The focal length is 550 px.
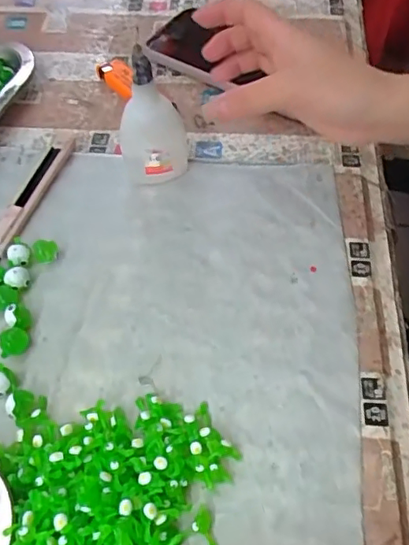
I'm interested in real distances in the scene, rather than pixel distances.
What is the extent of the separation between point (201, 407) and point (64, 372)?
82mm

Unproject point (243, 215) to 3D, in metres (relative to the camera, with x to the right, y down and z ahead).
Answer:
(0.027, -0.039, 0.378)

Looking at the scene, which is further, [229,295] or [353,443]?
[229,295]

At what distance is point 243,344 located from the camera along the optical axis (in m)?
0.32

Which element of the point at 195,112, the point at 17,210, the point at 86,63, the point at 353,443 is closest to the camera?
the point at 353,443

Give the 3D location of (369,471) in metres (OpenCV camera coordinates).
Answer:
(0.084, 0.101, 0.281)

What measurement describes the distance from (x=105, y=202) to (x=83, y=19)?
0.23m

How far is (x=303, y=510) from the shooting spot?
10.70 inches

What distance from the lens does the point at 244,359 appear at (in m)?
0.32

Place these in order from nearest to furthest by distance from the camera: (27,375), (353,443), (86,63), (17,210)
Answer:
1. (353,443)
2. (27,375)
3. (17,210)
4. (86,63)

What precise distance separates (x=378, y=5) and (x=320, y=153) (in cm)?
98.8

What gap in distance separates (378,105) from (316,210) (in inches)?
3.36

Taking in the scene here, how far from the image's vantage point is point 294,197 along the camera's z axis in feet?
1.26

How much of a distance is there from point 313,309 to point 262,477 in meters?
0.10

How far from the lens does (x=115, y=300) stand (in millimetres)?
343

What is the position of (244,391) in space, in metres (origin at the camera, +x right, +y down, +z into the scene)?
(0.022, 0.066, 0.309)

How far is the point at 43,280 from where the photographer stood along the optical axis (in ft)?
1.17

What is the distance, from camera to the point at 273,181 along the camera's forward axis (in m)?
0.39

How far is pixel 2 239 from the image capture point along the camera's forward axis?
0.37 m

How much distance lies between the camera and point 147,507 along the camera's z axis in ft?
0.85

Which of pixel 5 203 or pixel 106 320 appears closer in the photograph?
pixel 106 320

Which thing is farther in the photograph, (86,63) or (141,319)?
(86,63)

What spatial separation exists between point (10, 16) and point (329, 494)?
1.667ft
